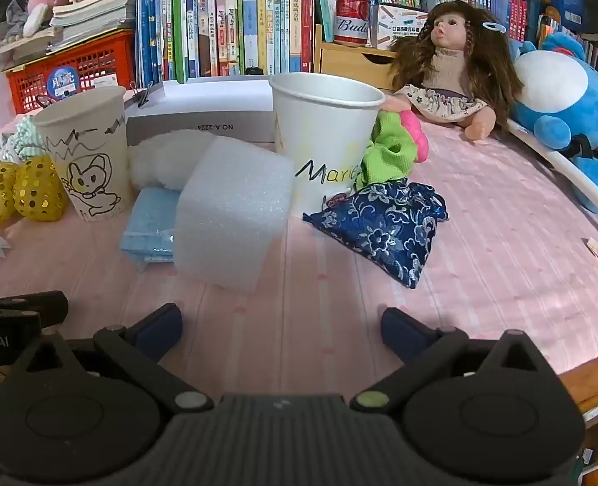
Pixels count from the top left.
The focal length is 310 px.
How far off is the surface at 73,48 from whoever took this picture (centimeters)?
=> around 41.2cm
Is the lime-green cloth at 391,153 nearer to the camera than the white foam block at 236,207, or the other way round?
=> the white foam block
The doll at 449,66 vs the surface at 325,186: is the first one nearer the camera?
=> no
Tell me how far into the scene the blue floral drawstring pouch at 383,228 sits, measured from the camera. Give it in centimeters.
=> around 17.7cm
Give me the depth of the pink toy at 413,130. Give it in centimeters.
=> around 23.5cm
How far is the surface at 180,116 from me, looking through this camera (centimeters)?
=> around 28.3cm
